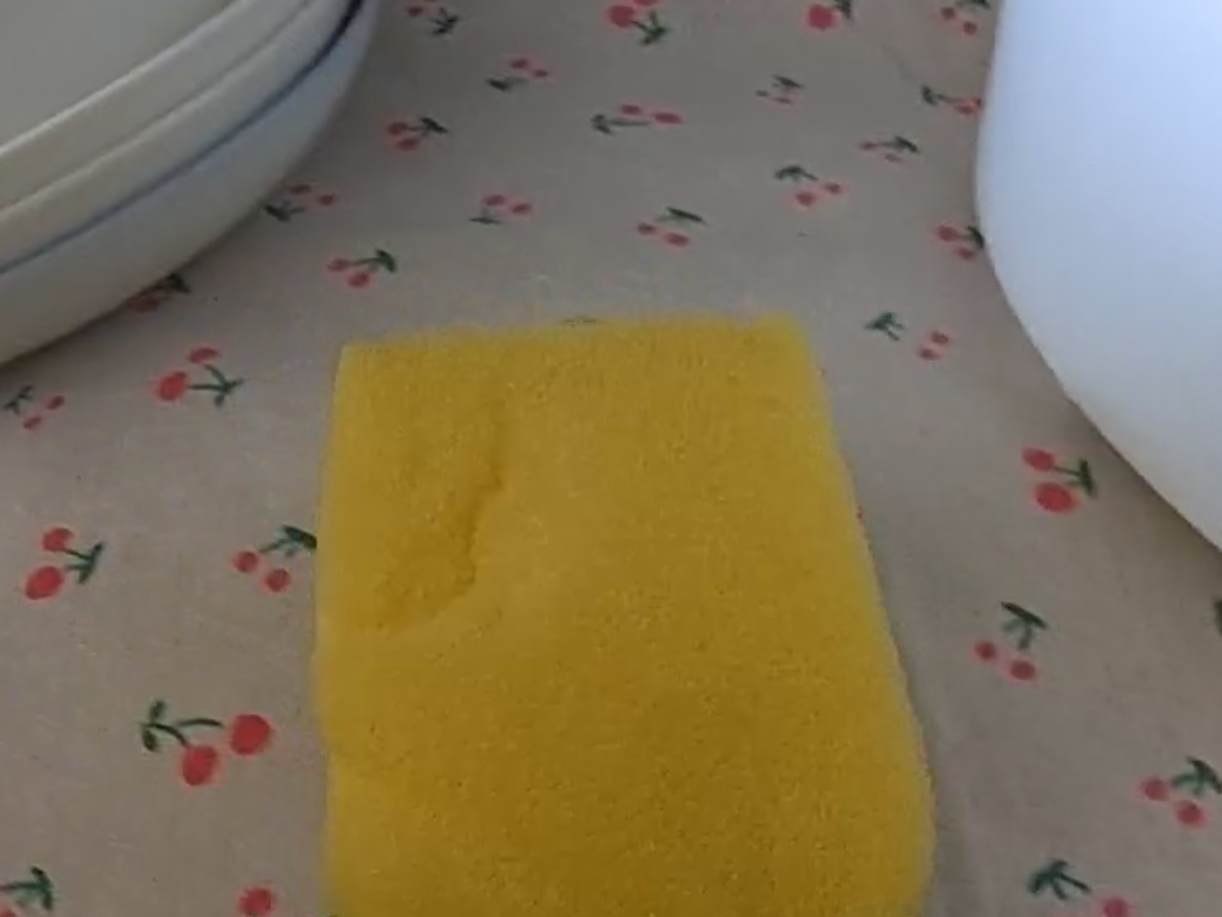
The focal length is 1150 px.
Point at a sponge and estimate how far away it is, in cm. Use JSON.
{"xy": [626, 769], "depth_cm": 10.8}
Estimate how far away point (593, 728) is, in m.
0.110
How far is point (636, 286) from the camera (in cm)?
21.0
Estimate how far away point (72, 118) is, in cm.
16.9
